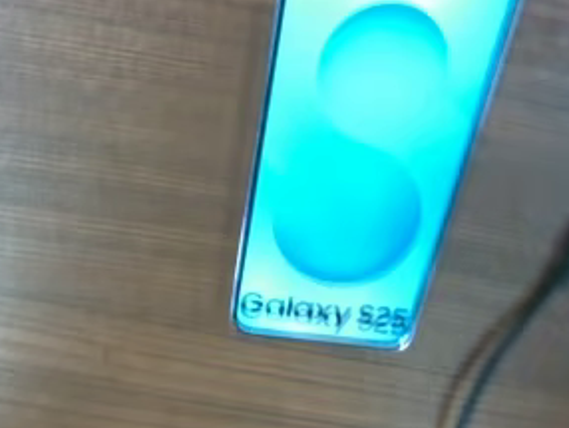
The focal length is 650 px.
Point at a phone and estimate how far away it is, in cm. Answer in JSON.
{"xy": [392, 18], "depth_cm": 19.1}
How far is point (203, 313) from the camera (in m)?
0.255
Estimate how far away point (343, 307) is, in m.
0.243
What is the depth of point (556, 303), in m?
0.251
